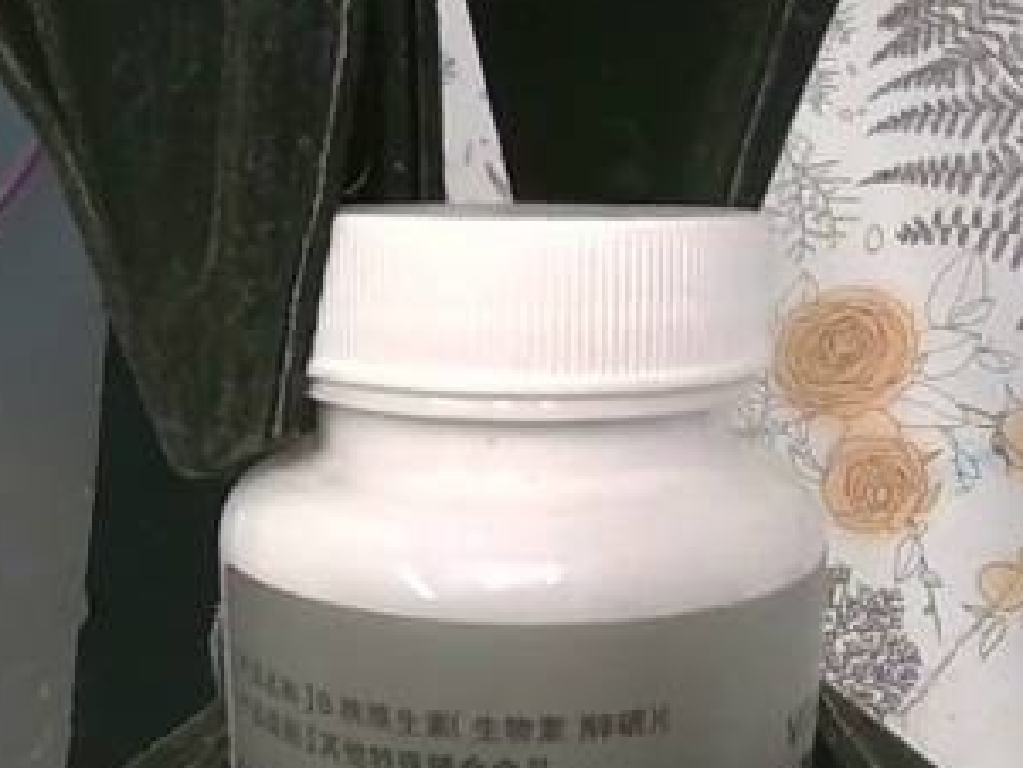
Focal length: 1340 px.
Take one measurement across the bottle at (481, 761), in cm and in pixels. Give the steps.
True size ~ 4.6 cm
Edges: (232, 761), (810, 761)
Size in pixels = 810 - 232 = 578 px
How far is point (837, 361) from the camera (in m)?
0.36
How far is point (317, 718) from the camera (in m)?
0.10
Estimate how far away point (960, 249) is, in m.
0.36
